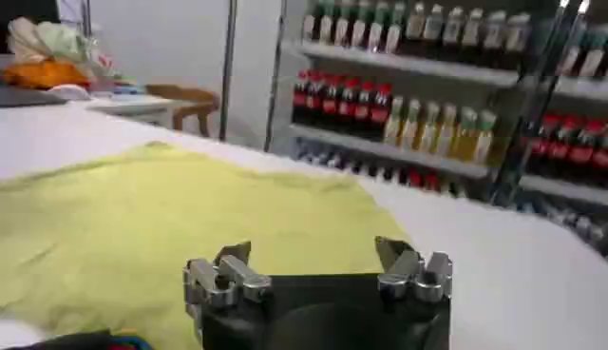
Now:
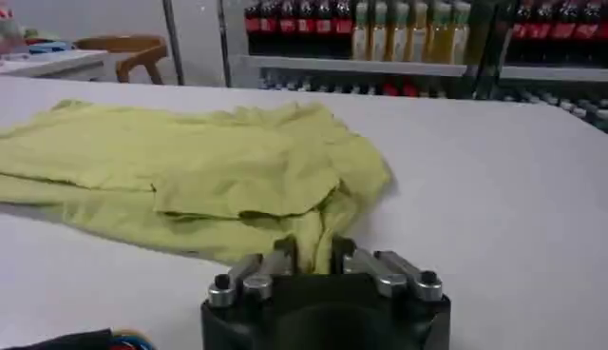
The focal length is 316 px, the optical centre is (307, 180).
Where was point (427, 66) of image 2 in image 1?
[451, 162]
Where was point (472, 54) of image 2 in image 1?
[494, 160]
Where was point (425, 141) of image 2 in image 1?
[437, 235]
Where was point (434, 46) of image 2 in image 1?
[459, 146]
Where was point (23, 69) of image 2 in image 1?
[107, 107]
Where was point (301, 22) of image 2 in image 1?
[342, 104]
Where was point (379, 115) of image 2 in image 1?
[400, 204]
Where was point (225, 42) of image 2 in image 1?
[272, 110]
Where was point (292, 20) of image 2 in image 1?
[334, 101]
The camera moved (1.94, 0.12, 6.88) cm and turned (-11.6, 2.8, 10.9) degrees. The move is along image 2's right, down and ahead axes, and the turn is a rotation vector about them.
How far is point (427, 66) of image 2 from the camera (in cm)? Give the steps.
Same point in image 1: (451, 162)
Lens distortion: small
With the camera's turn undone = (451, 162) rotated by (11.6, -2.8, -10.9) degrees = (426, 71)
Disparity in y = 71 − 66 = 5 px, too small to triangulate
Depth ≈ 117.3 cm
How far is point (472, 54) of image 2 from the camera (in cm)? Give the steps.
Same point in image 1: (494, 160)
Lens distortion: small
With the camera's turn undone = (494, 160) rotated by (11.6, -2.8, -10.9) degrees = (468, 61)
Disparity in y = 61 − 54 = 7 px, too small to triangulate
Depth ≈ 111.7 cm
